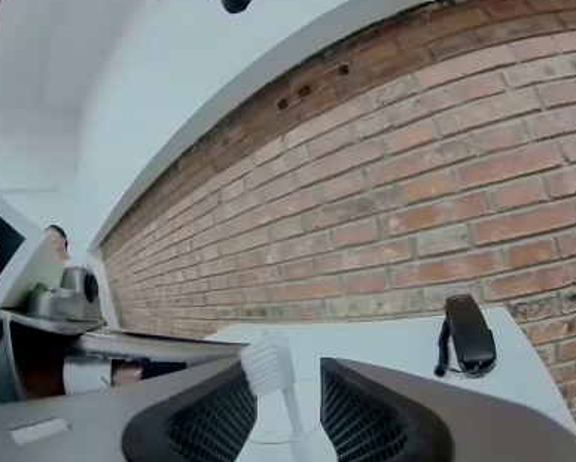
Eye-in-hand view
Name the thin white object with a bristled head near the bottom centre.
A white toothbrush.
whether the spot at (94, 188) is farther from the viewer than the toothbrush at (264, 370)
yes
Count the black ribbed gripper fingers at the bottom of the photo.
There are two black ribbed gripper fingers.
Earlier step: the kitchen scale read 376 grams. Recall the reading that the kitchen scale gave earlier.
The kitchen scale read 376 grams.
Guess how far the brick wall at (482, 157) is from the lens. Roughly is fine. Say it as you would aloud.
thirty-four centimetres
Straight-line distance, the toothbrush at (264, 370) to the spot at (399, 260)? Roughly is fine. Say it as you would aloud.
forty-three centimetres
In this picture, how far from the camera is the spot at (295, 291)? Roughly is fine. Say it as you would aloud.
sixty centimetres
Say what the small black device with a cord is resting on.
The small black device is on a white surface.
